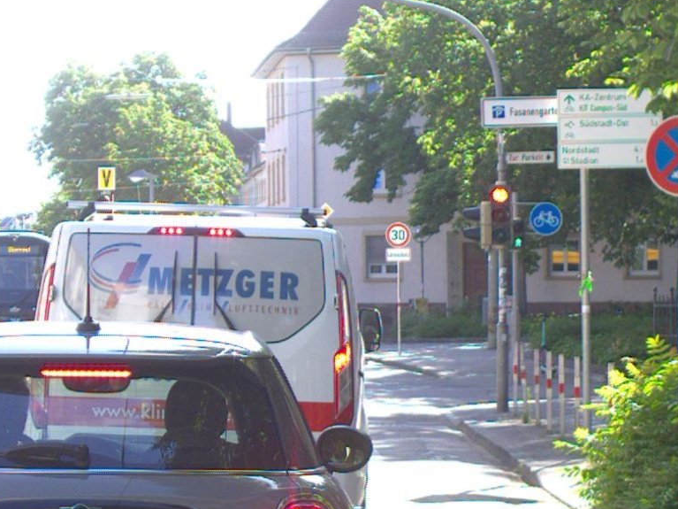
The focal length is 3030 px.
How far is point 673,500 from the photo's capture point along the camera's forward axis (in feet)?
66.7

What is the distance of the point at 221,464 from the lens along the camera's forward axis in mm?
8594

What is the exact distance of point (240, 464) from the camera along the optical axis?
852cm

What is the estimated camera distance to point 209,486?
27.5 ft
